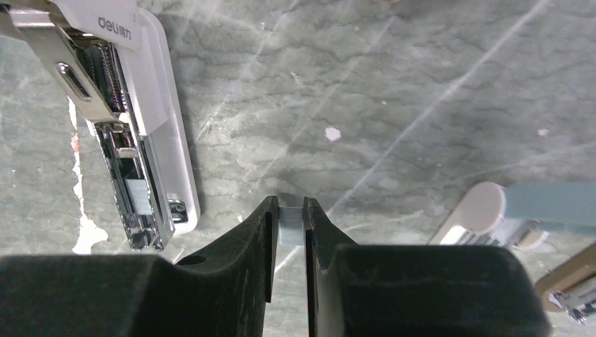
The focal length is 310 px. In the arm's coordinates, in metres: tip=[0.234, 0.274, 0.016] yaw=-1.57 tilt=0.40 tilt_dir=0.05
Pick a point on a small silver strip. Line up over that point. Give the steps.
Small silver strip: pixel (289, 230)
Spot straight below the gripper: (293, 194)
Error right in the picture ≈ -0.002 m
Error up in the picture ≈ -0.021 m
Picture right, in the arm's axes = (cos(yaw), sin(yaw)) = (cos(-1.57), sin(-1.57)) = (0.001, -1.000)
Picture up, in the arm's axes = (-sin(yaw), cos(yaw)) = (1.000, 0.001)
Move = error right × picture right + error up × picture up = -0.002 × (0.001, -1.000) + (-0.021) × (1.000, 0.001) = (-0.021, 0.002) m
Goal = tip + move = (0.234, 0.274) + (-0.021, 0.002) = (0.213, 0.276) m
Length of the move = √((-0.021)² + 0.002²) = 0.021 m
Lined up before moving (within 0.02 m)? 0.021 ≥ 0.02, so no
